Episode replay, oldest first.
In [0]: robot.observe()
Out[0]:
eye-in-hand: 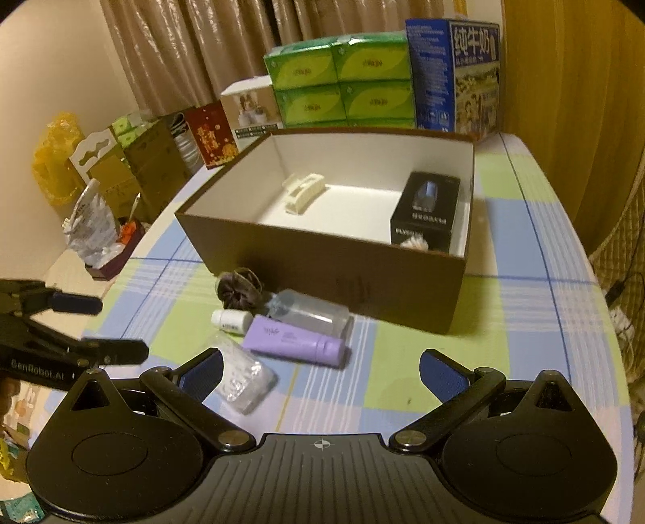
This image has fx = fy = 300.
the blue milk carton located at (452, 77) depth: 15.2 inches
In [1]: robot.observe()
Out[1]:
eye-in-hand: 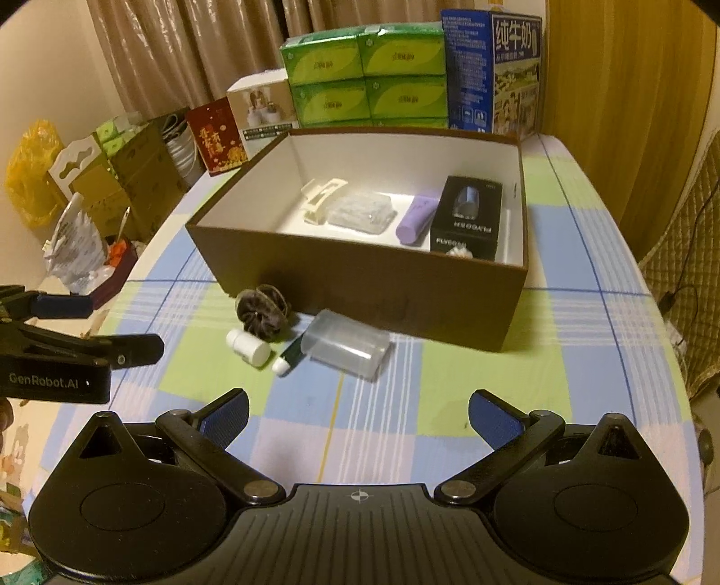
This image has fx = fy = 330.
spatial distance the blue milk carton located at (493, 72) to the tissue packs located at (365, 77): 8.0 inches
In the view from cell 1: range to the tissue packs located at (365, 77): 17.6 inches
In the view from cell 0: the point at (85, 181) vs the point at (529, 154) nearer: the point at (529, 154)
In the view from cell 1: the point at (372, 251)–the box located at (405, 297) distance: 2.2 inches
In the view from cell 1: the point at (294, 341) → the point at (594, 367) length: 12.2 inches
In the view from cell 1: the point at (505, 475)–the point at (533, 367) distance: 10.7 inches
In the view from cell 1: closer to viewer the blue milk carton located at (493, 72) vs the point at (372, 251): the point at (372, 251)
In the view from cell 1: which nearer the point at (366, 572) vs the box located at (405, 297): the point at (366, 572)
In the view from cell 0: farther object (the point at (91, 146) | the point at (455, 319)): the point at (91, 146)
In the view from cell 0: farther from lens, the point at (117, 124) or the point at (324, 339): the point at (117, 124)
